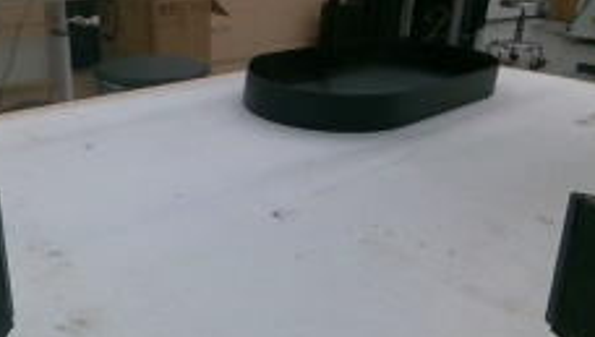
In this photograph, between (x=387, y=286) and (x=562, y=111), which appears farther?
(x=562, y=111)

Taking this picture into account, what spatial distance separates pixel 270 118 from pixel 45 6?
182.8 centimetres

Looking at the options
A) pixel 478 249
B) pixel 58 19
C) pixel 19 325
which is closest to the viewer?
pixel 19 325

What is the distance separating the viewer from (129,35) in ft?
7.902

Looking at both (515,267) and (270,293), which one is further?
(515,267)

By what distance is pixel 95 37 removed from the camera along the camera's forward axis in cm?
248.4

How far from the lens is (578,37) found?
440.6 cm

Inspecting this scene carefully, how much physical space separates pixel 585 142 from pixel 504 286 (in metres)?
0.253

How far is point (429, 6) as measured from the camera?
3.797 m

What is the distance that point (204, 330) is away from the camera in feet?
0.691

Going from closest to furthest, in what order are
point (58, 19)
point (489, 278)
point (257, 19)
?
point (489, 278) → point (58, 19) → point (257, 19)

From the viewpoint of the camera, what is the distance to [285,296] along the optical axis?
0.779ft

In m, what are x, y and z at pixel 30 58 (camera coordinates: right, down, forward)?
(-0.983, -0.405, 1.982)

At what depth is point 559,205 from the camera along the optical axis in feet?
1.148

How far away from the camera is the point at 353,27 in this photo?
8.945ft

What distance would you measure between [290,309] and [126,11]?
239.4cm

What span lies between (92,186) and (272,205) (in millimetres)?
106

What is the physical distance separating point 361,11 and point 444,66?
6.990 ft

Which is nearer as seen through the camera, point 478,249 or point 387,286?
point 387,286

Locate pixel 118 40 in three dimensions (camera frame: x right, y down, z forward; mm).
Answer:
(-802, -574, 2470)

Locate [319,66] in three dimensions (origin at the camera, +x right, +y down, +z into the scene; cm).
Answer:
(2.1, -10.5, 59.8)

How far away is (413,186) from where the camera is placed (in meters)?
0.358

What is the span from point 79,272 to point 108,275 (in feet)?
0.042
